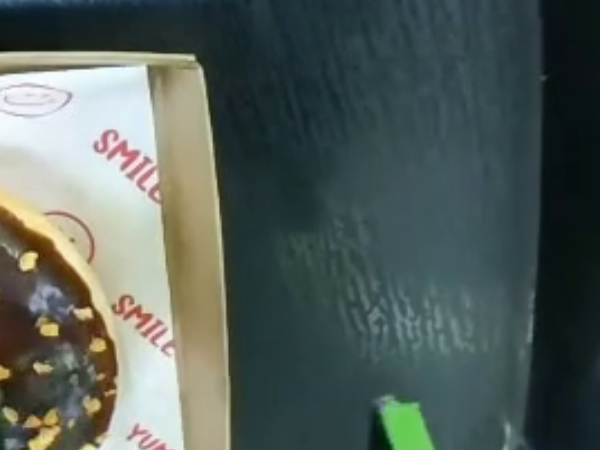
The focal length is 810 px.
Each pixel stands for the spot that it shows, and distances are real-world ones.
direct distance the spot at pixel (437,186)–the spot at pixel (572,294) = 48 millimetres
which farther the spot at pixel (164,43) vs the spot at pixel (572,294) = the spot at pixel (572,294)
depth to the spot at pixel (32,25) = 166 millimetres
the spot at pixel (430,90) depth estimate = 186 millimetres
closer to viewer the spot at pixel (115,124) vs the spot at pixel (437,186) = the spot at pixel (115,124)
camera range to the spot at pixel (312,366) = 218 millimetres
